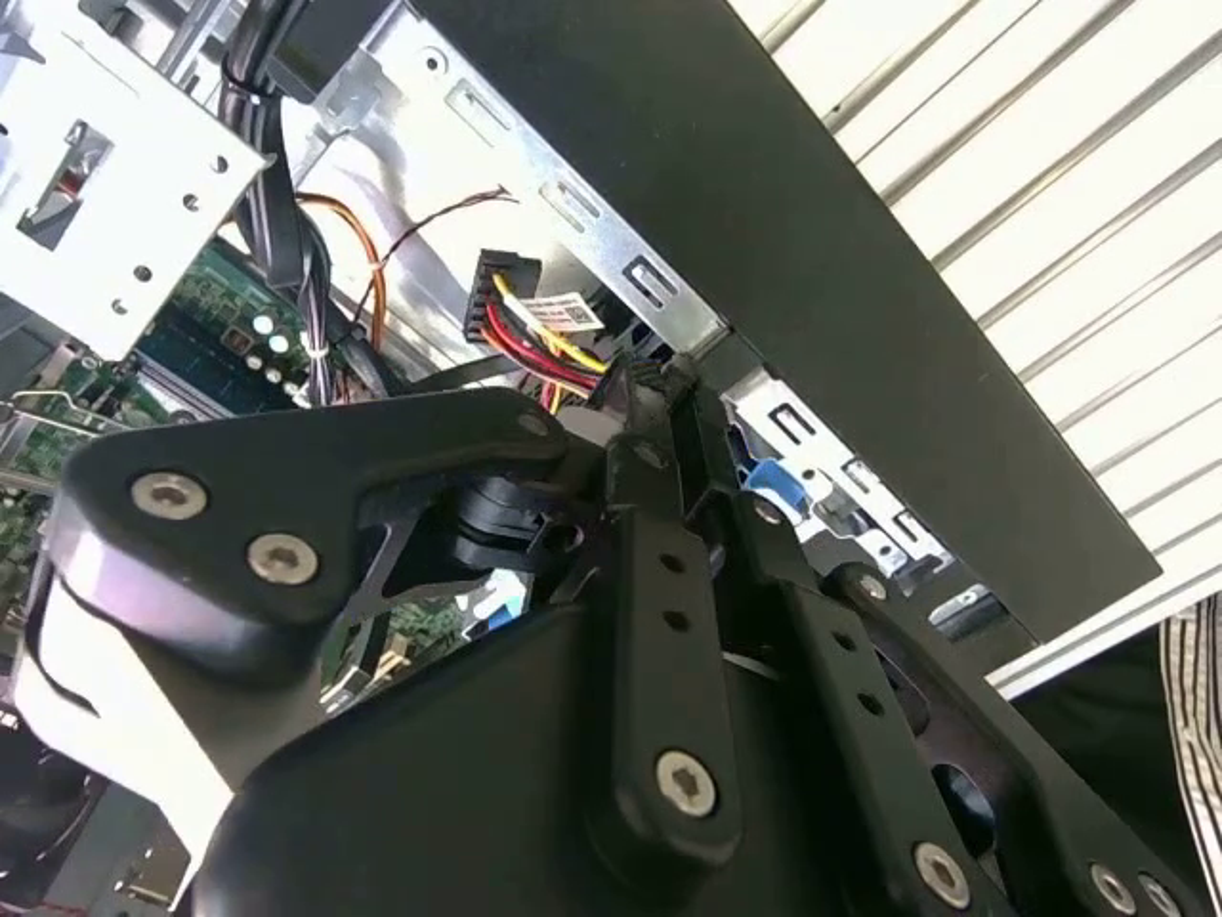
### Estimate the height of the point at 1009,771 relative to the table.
262 millimeters.

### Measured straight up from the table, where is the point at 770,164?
176 millimeters.

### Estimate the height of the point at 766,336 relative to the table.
176 millimeters.

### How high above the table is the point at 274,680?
270 millimeters.

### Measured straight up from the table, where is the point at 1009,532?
176 millimeters.

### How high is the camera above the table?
317 millimeters.

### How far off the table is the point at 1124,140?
0 millimeters.

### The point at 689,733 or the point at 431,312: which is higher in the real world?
The point at 689,733.

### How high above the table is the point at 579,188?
173 millimeters.

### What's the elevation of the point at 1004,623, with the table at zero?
176 millimeters.

